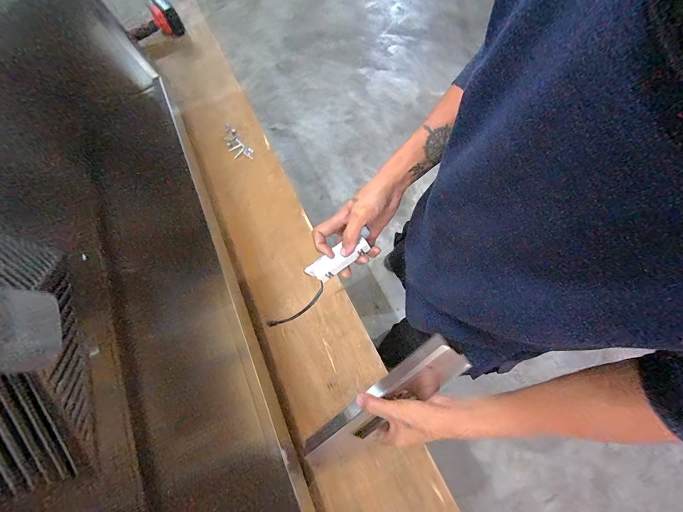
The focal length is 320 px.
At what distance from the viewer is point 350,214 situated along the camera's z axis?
17.85 inches

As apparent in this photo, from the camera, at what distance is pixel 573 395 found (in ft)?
1.137

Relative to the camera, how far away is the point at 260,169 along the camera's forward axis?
2.484 feet

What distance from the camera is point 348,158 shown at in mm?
1613

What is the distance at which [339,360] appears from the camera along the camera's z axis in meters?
0.620

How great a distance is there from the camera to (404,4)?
6.531 feet

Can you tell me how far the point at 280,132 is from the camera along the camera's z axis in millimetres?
1646

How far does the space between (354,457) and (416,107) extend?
5.321 ft

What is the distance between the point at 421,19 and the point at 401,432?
220.8cm

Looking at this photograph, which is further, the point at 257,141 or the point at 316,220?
the point at 316,220

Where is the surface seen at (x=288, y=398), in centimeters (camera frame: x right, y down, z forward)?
(-9.8, 26.4, 59.2)

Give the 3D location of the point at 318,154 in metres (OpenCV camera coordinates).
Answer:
(-0.119, -0.521, 1.632)

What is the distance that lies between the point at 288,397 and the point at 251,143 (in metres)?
0.579

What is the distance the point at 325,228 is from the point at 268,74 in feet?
5.342

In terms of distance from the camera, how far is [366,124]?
1645 mm

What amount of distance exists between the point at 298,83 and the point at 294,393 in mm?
1656

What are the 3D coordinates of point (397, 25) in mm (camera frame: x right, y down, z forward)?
(337, -1381, 1912)

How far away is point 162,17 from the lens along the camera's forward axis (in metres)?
0.835

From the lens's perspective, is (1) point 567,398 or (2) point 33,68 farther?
(2) point 33,68

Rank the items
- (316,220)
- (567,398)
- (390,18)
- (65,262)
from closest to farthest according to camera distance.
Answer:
(567,398) → (65,262) → (316,220) → (390,18)

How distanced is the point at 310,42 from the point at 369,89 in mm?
469

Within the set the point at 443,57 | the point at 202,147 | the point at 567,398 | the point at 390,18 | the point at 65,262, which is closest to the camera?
the point at 567,398

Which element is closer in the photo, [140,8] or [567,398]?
[567,398]
